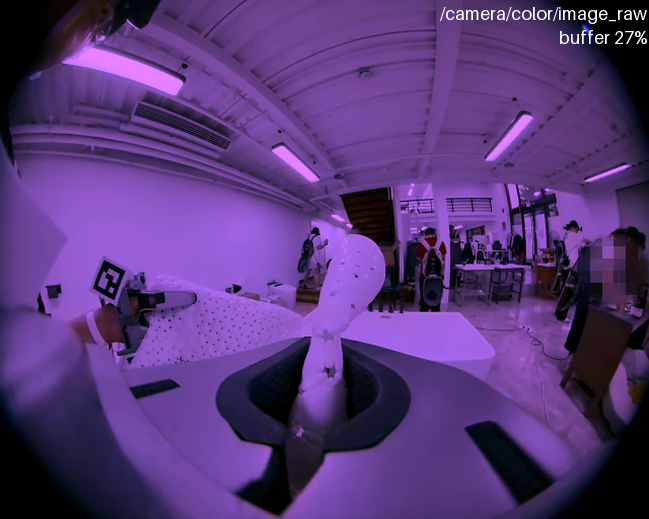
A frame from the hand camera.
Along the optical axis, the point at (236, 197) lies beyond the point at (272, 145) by 0.64 m.
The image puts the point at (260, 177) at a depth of 2.88 m.
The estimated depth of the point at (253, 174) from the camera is 2.71 m.
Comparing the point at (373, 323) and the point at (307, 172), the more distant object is the point at (307, 172).
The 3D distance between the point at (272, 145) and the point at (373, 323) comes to 2.65 m.
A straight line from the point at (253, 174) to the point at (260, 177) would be 0.19 m long.
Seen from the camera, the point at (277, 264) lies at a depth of 3.56 m.
